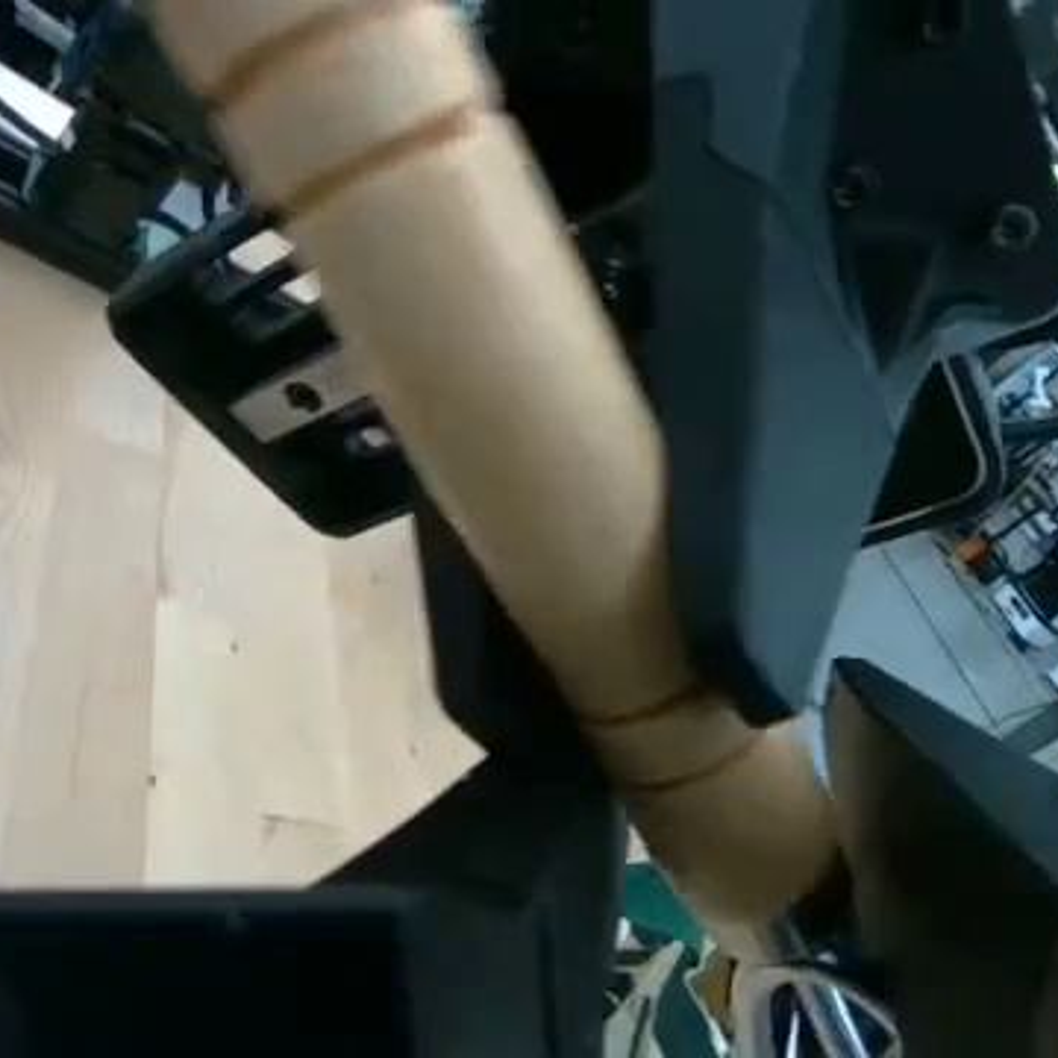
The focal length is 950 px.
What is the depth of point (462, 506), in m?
0.08
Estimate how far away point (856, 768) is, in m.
0.09
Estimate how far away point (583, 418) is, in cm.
7.4
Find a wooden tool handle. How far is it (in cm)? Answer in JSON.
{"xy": [374, 145], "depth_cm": 6.6}
